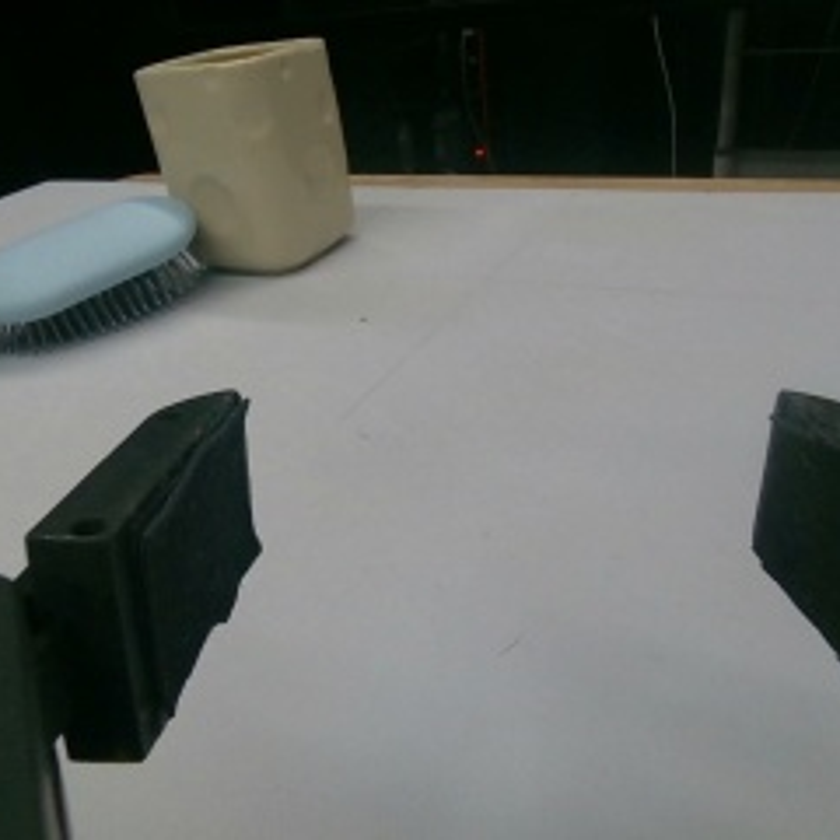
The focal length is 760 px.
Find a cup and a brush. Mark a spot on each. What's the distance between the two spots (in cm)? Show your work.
Cup: at (236, 99), depth ≈ 36.3 cm
Brush: at (106, 267), depth ≈ 36.1 cm
Offset across the image ≈ 10.1 cm
Depth offset = 36.3 - 36.1 = 0.2 cm
Straight-line distance = √(offset across the image² + depth offset²) = √(10.1² + 0.2²) = 10.1 cm
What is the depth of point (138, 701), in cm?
7.0
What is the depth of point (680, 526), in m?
0.21
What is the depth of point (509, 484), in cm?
23.5
